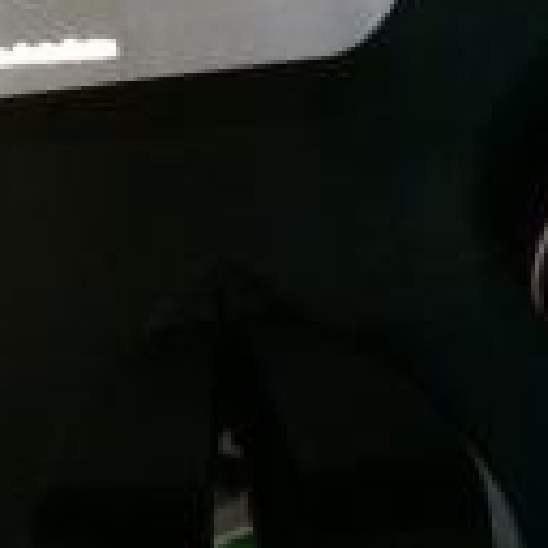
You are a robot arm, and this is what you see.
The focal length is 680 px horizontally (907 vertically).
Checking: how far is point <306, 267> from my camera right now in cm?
19.7
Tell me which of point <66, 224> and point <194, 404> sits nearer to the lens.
point <194, 404>
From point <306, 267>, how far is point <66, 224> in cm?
7.2
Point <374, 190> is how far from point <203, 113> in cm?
4.9
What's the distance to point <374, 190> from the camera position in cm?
18.7
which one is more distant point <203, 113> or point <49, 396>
point <49, 396>
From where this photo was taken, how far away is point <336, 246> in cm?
19.4
